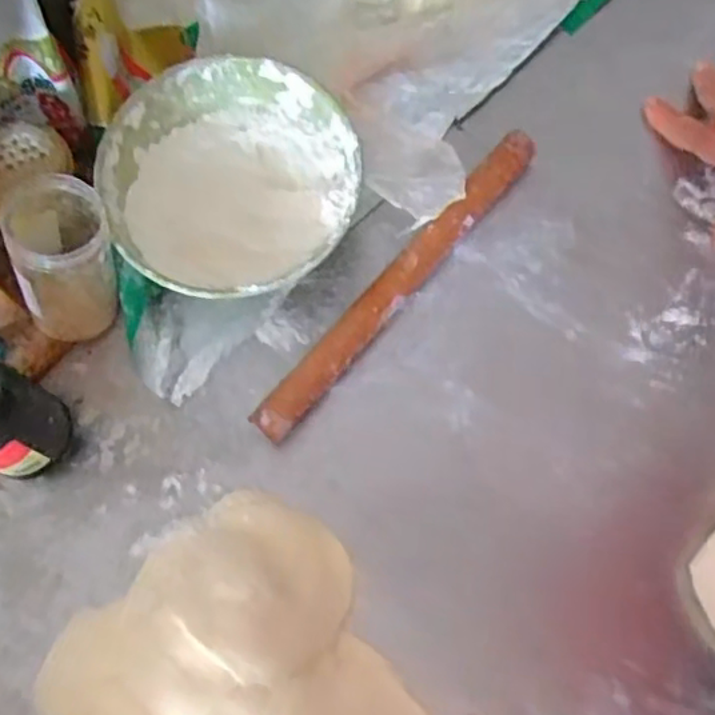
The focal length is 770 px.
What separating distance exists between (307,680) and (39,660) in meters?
0.171

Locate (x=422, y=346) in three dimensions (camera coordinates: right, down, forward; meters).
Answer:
(0.044, -0.008, 0.525)

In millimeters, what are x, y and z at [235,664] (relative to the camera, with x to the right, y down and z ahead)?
(-68, 172, 429)

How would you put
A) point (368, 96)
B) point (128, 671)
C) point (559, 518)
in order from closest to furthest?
1. point (128, 671)
2. point (559, 518)
3. point (368, 96)

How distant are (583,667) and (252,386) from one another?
0.906 ft

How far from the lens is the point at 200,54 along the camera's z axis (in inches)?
21.63

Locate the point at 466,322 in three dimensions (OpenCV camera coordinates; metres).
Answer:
(0.076, -0.025, 0.537)

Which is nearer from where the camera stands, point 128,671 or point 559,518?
point 128,671

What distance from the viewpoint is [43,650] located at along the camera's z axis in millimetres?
476

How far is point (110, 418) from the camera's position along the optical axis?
51.7 cm

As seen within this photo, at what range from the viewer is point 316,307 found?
21.53 inches

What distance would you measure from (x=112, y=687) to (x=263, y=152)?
0.361 m

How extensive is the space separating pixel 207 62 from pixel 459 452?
1.036 feet

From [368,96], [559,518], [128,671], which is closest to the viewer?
[128,671]

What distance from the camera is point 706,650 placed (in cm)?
46.1

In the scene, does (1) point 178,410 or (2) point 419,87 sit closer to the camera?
(1) point 178,410

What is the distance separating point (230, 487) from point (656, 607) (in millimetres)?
278

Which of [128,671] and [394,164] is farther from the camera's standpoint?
[394,164]

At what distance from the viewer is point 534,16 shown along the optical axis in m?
0.595

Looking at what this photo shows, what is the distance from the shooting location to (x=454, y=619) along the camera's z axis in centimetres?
47.3

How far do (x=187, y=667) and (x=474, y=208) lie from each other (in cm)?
34.7

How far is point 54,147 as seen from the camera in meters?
0.493

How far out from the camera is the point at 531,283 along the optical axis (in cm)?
54.9
